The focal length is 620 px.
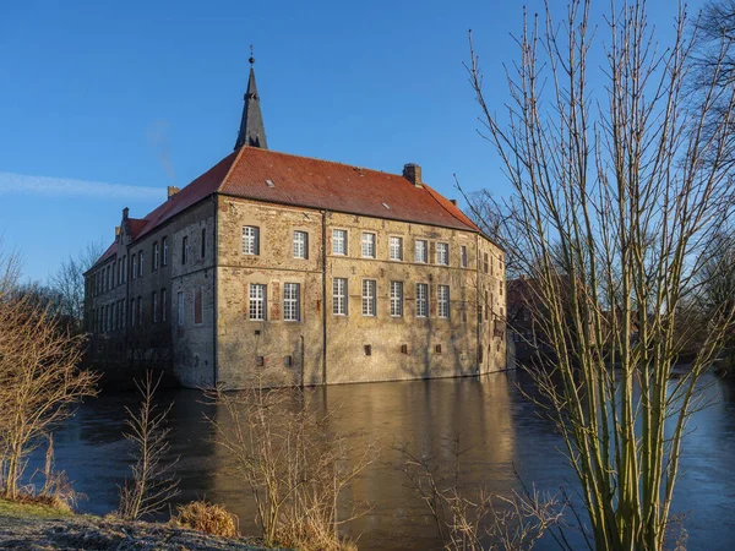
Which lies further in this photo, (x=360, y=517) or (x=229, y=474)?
(x=229, y=474)

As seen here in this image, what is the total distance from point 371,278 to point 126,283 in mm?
17535

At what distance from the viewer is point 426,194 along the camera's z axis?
38.3 meters

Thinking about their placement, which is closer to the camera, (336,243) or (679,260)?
(679,260)

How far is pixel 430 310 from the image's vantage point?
33719mm

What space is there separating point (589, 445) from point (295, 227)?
26.1m

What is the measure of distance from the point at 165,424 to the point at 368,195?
767 inches

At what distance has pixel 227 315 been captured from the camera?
88.3 feet

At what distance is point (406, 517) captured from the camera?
8031 mm

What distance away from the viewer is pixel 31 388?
860cm

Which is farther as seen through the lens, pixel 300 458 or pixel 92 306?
pixel 92 306

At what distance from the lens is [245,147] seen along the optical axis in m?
31.6

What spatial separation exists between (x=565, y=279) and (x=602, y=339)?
2.44ft

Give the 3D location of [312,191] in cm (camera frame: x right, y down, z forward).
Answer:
(-270, -416, 3100)

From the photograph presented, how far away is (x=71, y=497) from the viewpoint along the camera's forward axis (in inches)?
342

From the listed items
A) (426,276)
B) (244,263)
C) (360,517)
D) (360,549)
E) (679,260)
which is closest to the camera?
(679,260)

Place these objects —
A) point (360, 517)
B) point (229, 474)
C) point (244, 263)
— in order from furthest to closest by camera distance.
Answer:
point (244, 263)
point (229, 474)
point (360, 517)

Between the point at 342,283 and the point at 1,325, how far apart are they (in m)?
22.0

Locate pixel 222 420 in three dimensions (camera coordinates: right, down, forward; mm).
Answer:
(-4011, 4011, 17266)

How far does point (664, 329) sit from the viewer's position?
11.8 feet

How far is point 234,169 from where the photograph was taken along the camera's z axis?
29438 mm

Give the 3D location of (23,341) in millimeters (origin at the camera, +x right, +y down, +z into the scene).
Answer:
(-5207, 993, 9469)

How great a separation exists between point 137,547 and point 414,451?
8392 millimetres
